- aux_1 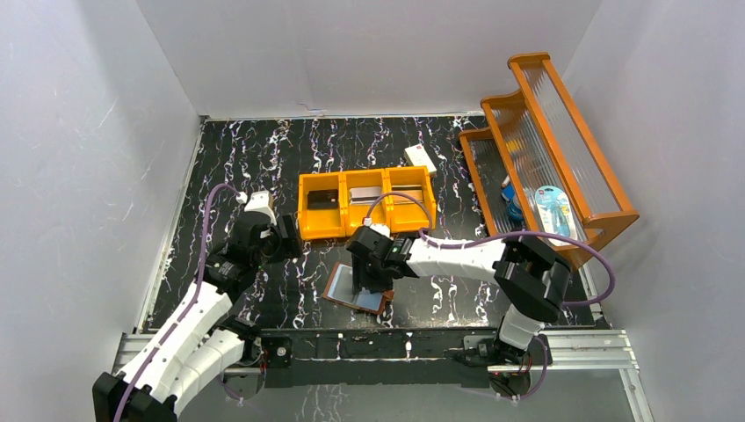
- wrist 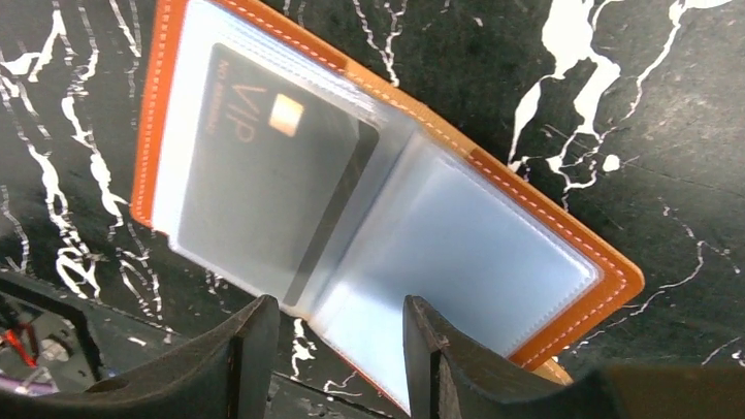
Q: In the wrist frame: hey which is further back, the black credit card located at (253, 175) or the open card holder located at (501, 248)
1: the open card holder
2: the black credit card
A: 2: the black credit card
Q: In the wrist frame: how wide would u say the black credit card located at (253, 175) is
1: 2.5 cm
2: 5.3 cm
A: 2: 5.3 cm
